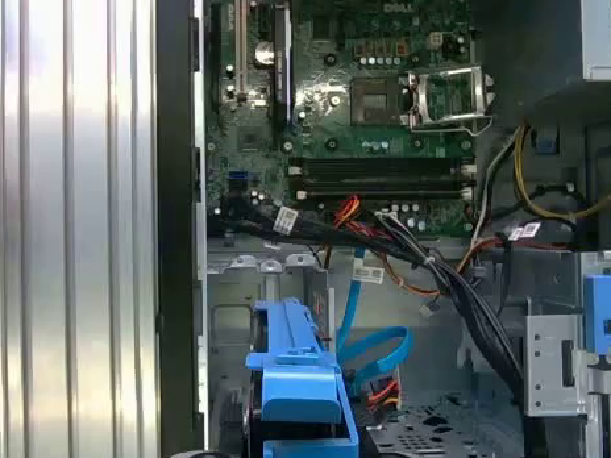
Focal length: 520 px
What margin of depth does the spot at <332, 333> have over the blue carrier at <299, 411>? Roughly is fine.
8 inches.

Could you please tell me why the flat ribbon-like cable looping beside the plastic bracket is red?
It's actually blue, not red.

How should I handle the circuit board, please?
By its edges, avoiding static

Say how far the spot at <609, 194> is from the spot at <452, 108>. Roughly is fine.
6 inches.

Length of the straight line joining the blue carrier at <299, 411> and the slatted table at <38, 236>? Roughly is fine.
16 inches.

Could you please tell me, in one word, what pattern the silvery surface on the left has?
Striped

